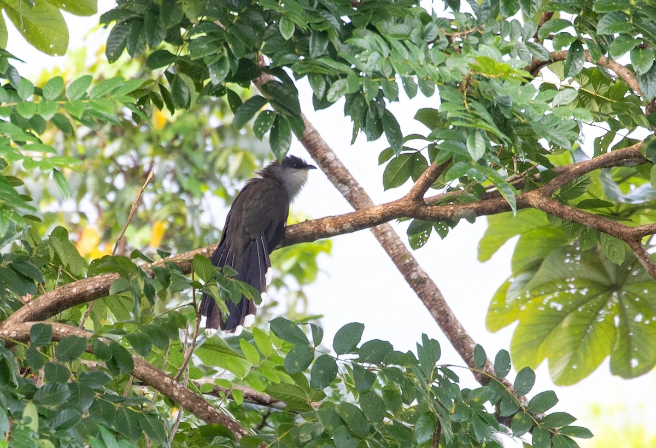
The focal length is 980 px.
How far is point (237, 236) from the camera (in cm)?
213.1
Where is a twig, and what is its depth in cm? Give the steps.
Position in the image: (120, 239)
Endpoints: (79, 327), (151, 169)
Apparent span = √((151 − 79)² + (327 − 169)²) = 174 px
Actual span ≈ 28.9 cm
Depth = focal length × actual span ÷ apparent span = 980 × 28.9 ÷ 174 = 162.8 cm
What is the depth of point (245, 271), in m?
2.094
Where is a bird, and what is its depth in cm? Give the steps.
Position in the image: (253, 239)
Endpoints: (210, 336), (286, 156)
Apparent span = √((286 − 210)² + (336 − 156)²) = 195 px
Actual span ≈ 42.9 cm
Depth = focal length × actual span ÷ apparent span = 980 × 42.9 ÷ 195 = 215.6 cm
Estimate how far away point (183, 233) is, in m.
3.037
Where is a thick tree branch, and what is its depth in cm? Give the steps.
Position in the image: (391, 247)
Endpoints: (263, 74), (509, 389)
Apparent span = √((509 − 263)² + (389 − 74)²) = 400 px
Actual span ≈ 90.3 cm
Depth = focal length × actual span ÷ apparent span = 980 × 90.3 ÷ 400 = 221.2 cm
